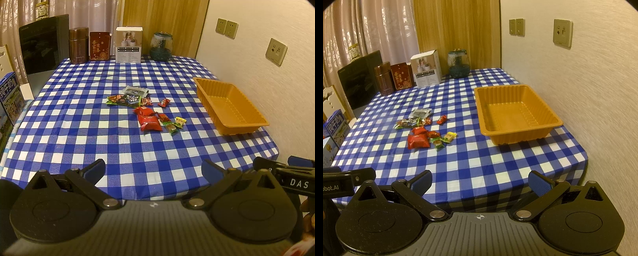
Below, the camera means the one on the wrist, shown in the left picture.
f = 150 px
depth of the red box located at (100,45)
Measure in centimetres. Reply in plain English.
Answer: In this image, the depth of the red box located at (100,45) is roughly 64.8 centimetres.
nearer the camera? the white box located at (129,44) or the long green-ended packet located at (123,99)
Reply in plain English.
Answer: Between the white box located at (129,44) and the long green-ended packet located at (123,99), the one more in the foreground is the long green-ended packet.
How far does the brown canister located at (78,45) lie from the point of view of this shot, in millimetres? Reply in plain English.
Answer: The range from the camera to the brown canister located at (78,45) is 602 millimetres.
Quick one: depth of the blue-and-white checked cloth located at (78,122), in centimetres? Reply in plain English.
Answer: Measured from the camera, the blue-and-white checked cloth located at (78,122) is 37.6 centimetres away.
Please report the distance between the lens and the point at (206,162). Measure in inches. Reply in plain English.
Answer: The camera sees the point at (206,162) at a depth of 5.0 inches.
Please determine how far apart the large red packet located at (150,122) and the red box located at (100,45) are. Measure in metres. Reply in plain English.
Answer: The actual distance between the large red packet located at (150,122) and the red box located at (100,45) is close to 0.557 metres.
